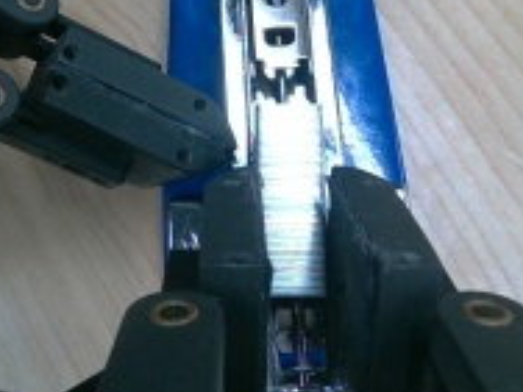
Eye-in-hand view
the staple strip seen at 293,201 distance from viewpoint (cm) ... 9.7
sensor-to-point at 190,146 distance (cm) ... 11.8
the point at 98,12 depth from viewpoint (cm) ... 16.1
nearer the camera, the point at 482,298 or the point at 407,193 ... point at 482,298
